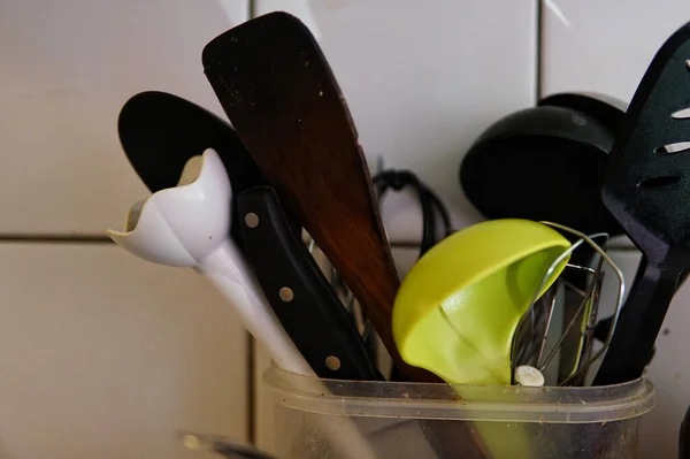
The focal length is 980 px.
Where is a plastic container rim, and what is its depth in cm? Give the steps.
Position in the image: (460, 398)
Edge pixels: (274, 395), (653, 405)
Size in pixels = sqrt((653 - 274)^2 + (405 - 395)^2) = 379 px
True size ≈ 17.3 cm
Distance from the camera = focal length * true size / size in pixels = 980 * 17.3 / 379 = 44.7 cm
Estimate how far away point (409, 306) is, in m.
0.42
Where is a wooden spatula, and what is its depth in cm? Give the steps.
Position in the image: (309, 151)
Edge pixels: (244, 23), (423, 379)
Size in pixels = sqrt((423 - 244)^2 + (379 - 23)^2) = 398 px
True size ≈ 18.3 cm
Distance from the camera = focal length * true size / size in pixels = 980 * 18.3 / 398 = 45.1 cm
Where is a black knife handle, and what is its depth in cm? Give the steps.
Position in the image: (299, 290)
Edge pixels: (242, 193), (359, 380)
Size in pixels = sqrt((359 - 242)^2 + (380 - 193)^2) = 221 px
True size ≈ 10.2 cm
Distance from the camera = focal length * true size / size in pixels = 980 * 10.2 / 221 = 45.2 cm
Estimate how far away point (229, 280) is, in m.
0.47
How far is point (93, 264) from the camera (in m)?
0.60
